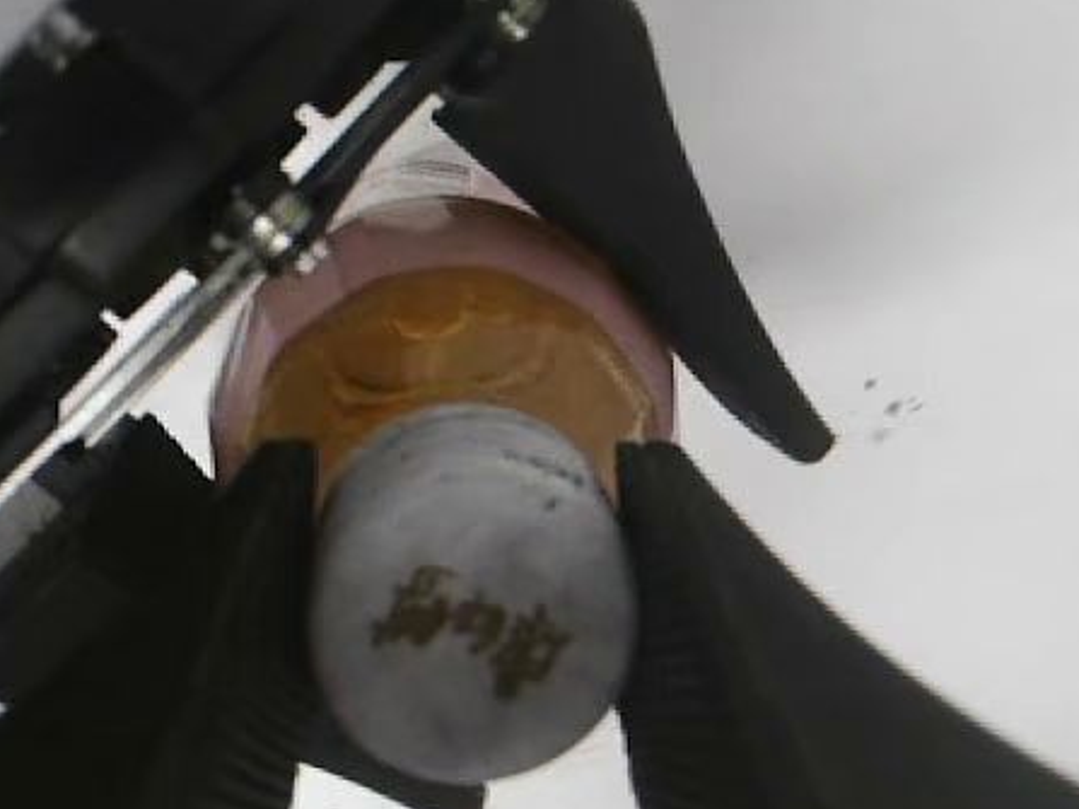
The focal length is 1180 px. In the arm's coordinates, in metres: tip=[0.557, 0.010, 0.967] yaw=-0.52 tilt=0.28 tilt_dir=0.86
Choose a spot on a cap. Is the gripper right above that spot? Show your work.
Cap: at (471, 600)
Spot straight below the gripper: (472, 537)
Gap right in the picture ~ -0.002 m
Gap up in the picture ~ 0.004 m
Picture right, in the arm's axes = (cos(yaw), sin(yaw)) = (cos(-0.52), sin(-0.52)) = (0.868, -0.497)
Picture up, in the arm's axes = (-sin(yaw), cos(yaw)) = (0.497, 0.868)
Move = gap right * picture right + gap up * picture up = -0.002 * (0.868, -0.497) + 0.004 * (0.497, 0.868) = (0.000, 0.004) m
New position = tip + move = (0.557, 0.010) + (0.000, 0.004) = (0.557, 0.014) m
Distance to move = sqrt(0.000**2 + 0.004**2) = 0.004 m
Lined up (within 0.02 m)? 0.004 < 0.02, so yes
